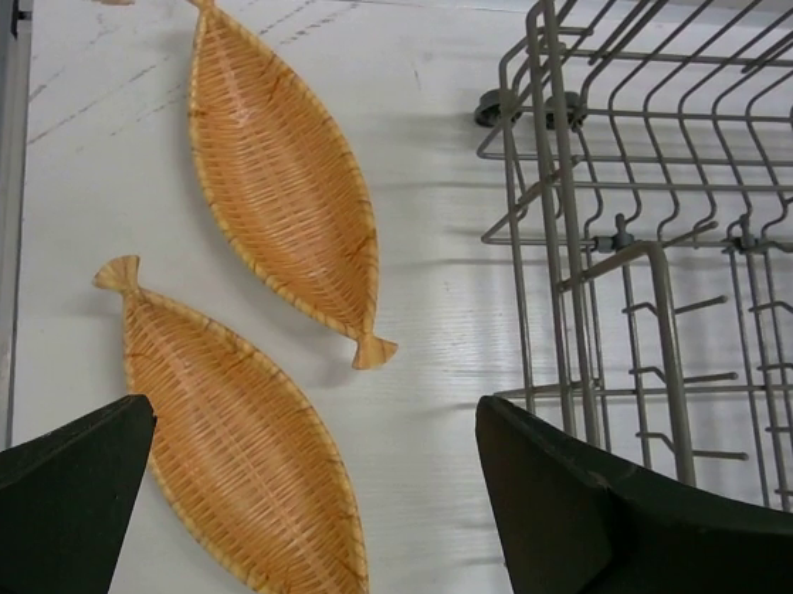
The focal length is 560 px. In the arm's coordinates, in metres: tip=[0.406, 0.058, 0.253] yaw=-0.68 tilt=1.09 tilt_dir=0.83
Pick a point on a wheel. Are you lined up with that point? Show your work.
Wheel: pixel (495, 107)
Where the gripper would land if it went straight down: (295, 440)
Gap right in the image ~ 0.150 m
Gap up in the image ~ 0.249 m
Image right, in the arm's axes = (cos(yaw), sin(yaw)) = (cos(-0.68), sin(-0.68)) = (0.778, -0.629)
Image up, in the arm's axes = (-sin(yaw), cos(yaw)) = (0.629, 0.778)
Move = gap right * image right + gap up * image up = 0.150 * (0.778, -0.629) + 0.249 * (0.629, 0.778) = (0.273, 0.099) m
Goal = tip + move = (0.406, 0.058) + (0.273, 0.099) = (0.679, 0.157) m
Length of the move = sqrt(0.273**2 + 0.099**2) = 0.290 m
Lined up (within 0.02 m)? 0.290 >= 0.02, so no
